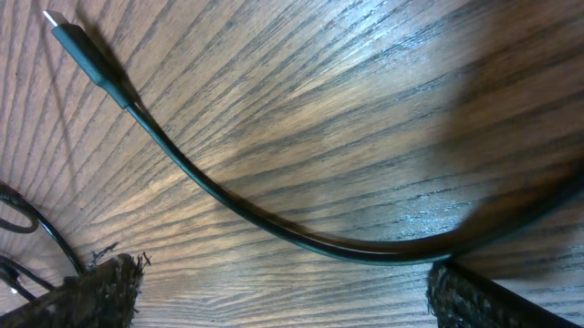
1. Is it the case that the spot at pixel (234, 76) lies farther from the camera than the spot at pixel (34, 51)? (yes/no)
no
2. The spot at pixel (77, 70) or the spot at pixel (421, 207), which one's closer? Reply in plain English.
That's the spot at pixel (421, 207).
3. How far apart, point to point, are the spot at pixel (34, 51) and the spot at pixel (234, 76)? Reply in plain English.
That's roughly 4.4 inches.
4. The spot at pixel (75, 34) is how far from the camera? Reply in plain English.
The depth is 4.3 inches.
5. What distance is the spot at pixel (251, 158) from the camera at? Reply in plain English.
The camera is 4.2 inches from the spot at pixel (251, 158).
6. How far does the spot at pixel (77, 70) sit from the spot at pixel (75, 34)? Reply in plain English.
It's about 1.0 inches.
